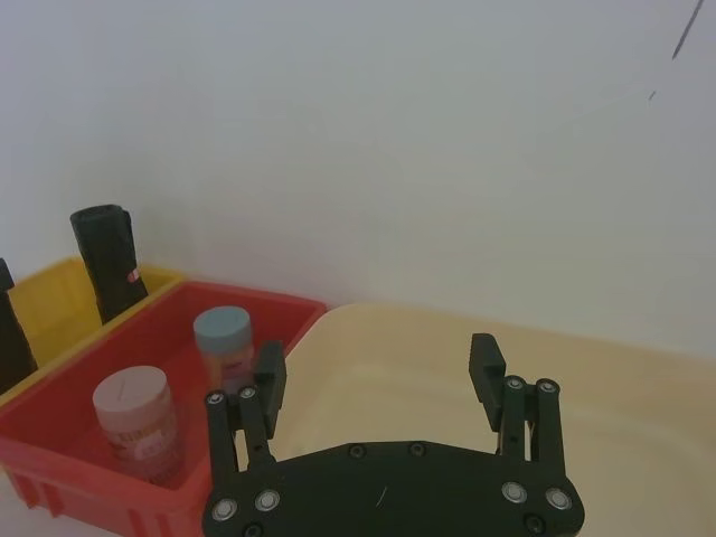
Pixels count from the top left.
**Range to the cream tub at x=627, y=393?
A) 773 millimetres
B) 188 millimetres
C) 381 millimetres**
C

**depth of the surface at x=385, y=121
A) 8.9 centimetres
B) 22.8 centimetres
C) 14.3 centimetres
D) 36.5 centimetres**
D

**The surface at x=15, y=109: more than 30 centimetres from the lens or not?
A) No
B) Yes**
B

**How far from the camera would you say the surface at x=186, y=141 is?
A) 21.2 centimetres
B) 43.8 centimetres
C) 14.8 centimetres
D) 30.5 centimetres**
B

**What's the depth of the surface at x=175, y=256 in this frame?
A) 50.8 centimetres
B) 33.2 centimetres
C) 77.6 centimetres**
A

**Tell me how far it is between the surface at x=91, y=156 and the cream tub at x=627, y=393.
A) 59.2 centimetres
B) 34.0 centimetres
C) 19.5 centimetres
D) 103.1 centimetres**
A

